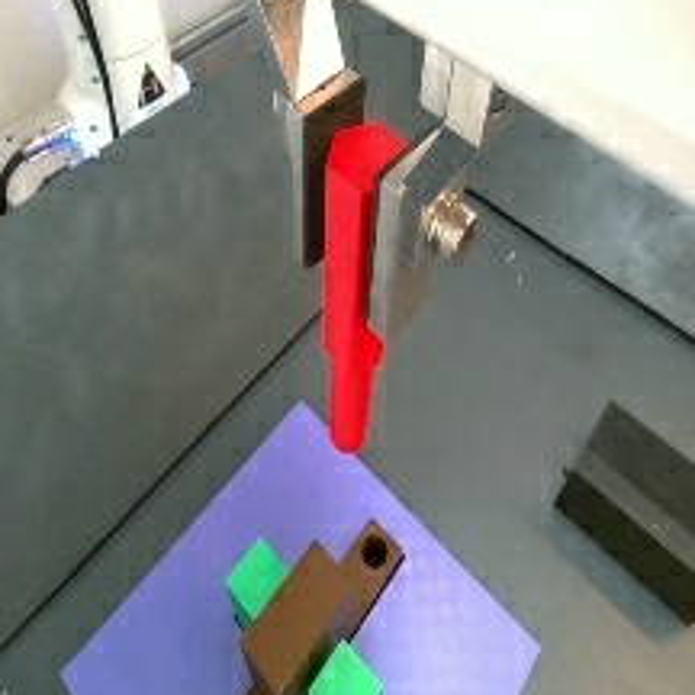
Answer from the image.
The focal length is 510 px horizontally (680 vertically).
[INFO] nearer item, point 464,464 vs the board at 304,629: board at 304,629
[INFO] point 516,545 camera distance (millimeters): 430
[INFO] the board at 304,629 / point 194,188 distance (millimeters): 325
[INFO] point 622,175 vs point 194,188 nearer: point 194,188
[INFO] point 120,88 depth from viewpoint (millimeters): 540
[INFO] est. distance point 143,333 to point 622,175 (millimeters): 522
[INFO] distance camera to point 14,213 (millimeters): 377
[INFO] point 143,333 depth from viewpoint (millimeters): 437
